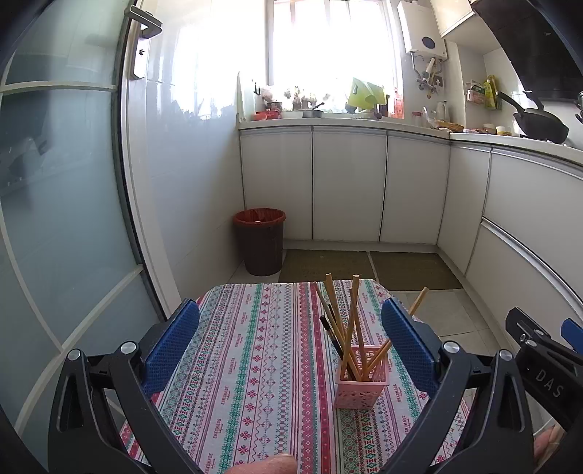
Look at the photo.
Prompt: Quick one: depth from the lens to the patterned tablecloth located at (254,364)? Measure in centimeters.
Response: 40.3 centimeters.

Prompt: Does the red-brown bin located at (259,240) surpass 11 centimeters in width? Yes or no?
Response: Yes.

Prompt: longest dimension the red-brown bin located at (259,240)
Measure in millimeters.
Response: 382 millimeters.

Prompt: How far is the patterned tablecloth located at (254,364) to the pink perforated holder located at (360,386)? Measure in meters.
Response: 0.230 meters.

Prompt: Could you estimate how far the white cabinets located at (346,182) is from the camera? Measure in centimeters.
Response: 119.2 centimeters.

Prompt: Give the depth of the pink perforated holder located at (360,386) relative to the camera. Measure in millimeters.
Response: 258 millimeters.

